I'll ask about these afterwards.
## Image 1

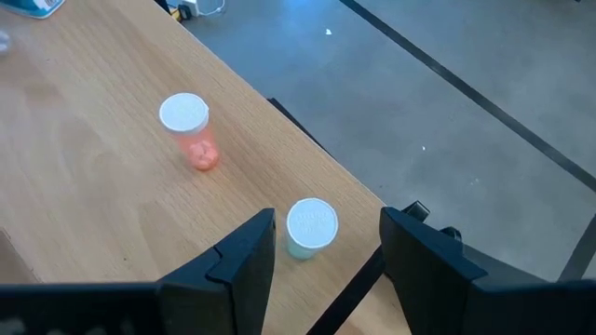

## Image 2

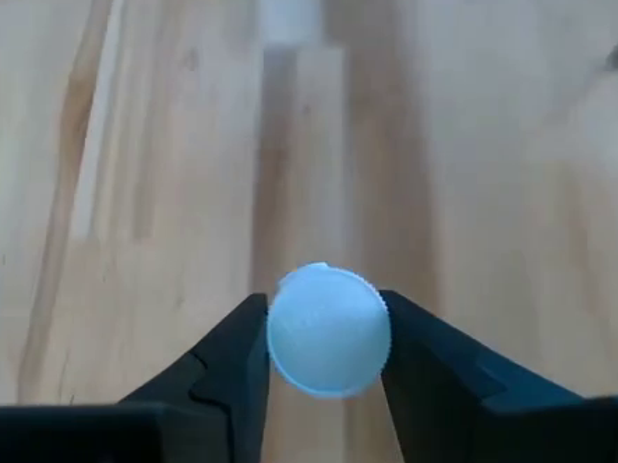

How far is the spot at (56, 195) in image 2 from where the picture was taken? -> 215 mm.
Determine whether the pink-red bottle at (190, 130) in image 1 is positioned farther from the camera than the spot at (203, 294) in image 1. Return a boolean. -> True
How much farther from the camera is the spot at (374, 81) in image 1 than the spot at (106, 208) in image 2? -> 1364 mm.
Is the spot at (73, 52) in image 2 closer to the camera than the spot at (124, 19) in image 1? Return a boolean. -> True
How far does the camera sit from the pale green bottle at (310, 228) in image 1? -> 151 mm.
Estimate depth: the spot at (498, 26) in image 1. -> 1875 mm.
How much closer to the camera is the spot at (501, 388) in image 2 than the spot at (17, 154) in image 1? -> 151 mm.
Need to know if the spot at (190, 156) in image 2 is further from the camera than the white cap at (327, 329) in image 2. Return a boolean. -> True
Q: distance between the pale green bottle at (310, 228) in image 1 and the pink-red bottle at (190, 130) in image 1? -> 86 mm.
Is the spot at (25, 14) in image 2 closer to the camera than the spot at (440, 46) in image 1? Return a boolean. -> True
